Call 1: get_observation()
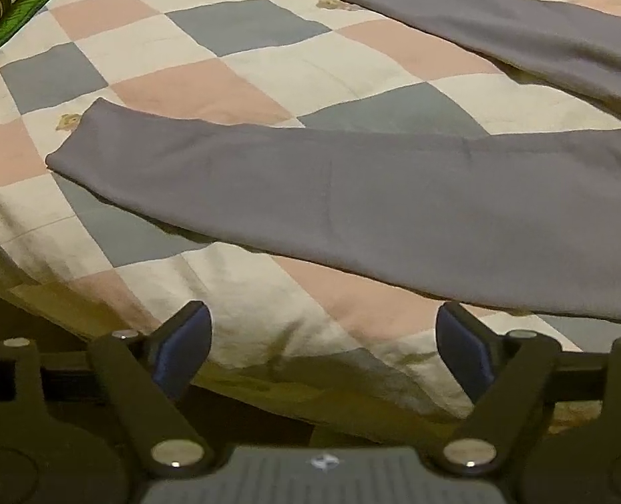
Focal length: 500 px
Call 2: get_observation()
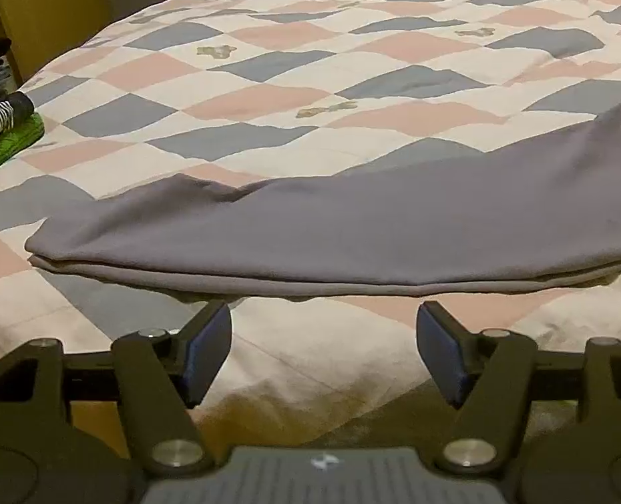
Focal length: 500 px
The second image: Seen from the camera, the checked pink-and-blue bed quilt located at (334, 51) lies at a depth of 79.9 centimeters.
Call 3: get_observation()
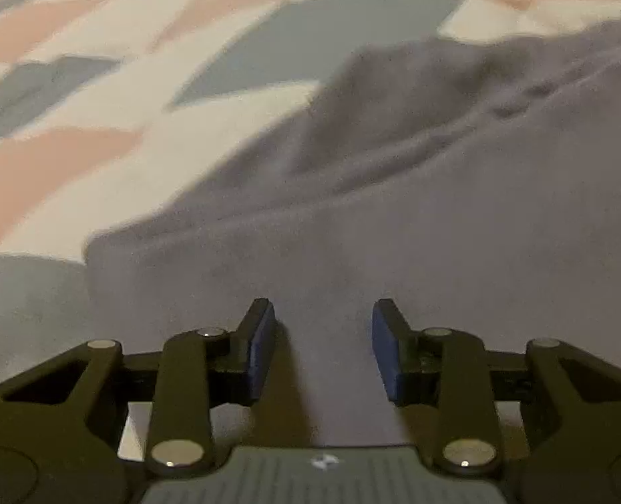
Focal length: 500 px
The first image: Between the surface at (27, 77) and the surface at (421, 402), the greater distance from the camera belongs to the surface at (27, 77).
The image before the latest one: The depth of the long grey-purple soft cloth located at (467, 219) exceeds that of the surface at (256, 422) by 7.6 centimeters.
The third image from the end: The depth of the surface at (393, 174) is 43.7 centimeters.
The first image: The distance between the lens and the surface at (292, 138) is 46.4 centimeters.
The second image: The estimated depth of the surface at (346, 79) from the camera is 70.8 centimeters.
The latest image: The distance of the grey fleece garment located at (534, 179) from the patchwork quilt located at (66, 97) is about 33.3 centimeters.
